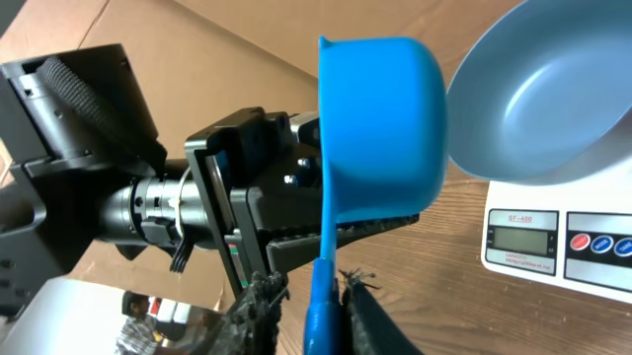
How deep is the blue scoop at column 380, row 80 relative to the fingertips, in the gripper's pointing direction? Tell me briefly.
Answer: Estimated 4.0 cm.
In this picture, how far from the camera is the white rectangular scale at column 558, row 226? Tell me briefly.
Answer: 27.2 cm or so.
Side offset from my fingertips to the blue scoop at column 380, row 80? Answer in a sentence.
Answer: My estimate is 2.3 cm right.
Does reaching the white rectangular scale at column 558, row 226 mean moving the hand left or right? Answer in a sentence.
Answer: Pretty sure it's right.
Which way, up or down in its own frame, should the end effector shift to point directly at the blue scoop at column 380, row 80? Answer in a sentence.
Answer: Shift up.
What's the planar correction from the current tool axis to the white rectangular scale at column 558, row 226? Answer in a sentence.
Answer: You'd move 21.0 cm right and 8.1 cm down.
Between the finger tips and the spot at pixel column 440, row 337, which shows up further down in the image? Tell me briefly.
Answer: In the image, the spot at pixel column 440, row 337 appears further down.
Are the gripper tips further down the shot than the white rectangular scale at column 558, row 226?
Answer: Yes.
